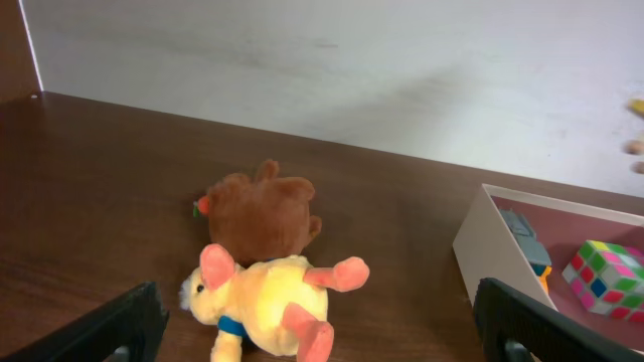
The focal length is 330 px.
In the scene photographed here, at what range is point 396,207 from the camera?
0.47 meters

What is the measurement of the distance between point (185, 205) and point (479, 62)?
507 millimetres

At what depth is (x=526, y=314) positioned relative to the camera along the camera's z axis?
73mm

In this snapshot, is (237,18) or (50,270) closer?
(50,270)

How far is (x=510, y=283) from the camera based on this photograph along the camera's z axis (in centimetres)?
26.8

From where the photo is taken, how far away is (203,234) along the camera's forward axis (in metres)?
0.35

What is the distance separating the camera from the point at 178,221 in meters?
0.37

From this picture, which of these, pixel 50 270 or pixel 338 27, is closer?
pixel 50 270

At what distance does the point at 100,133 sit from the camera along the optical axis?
0.51 m

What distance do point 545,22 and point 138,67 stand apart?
0.69 meters

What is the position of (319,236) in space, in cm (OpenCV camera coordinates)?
(-0.4, 6.5, 38.3)

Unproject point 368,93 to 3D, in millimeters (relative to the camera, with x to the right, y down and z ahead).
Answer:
(82, -157, 580)

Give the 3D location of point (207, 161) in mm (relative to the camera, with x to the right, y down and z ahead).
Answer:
(-173, -30, 491)

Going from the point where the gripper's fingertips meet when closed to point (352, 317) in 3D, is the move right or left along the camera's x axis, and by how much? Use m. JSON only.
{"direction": "right", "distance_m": 0.028}

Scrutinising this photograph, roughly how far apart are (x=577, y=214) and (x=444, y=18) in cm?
34.6

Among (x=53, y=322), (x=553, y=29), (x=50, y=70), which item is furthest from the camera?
(x=50, y=70)

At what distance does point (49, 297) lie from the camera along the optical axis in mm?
262

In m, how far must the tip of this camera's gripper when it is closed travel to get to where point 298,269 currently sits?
0.14

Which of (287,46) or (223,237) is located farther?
(287,46)

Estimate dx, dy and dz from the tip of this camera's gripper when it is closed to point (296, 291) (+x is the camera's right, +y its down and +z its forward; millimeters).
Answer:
(-17, 42, 129)

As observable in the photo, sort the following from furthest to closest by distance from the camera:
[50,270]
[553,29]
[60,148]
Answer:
1. [553,29]
2. [60,148]
3. [50,270]

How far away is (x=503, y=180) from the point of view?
0.60 metres

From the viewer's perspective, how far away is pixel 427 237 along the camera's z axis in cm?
41.5

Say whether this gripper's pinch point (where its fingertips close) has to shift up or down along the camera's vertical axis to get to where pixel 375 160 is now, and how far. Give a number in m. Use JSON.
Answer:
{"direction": "up", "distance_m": 0.072}

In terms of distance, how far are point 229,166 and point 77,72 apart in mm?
377

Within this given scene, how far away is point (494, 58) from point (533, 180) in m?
0.25

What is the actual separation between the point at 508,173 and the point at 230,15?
584 mm
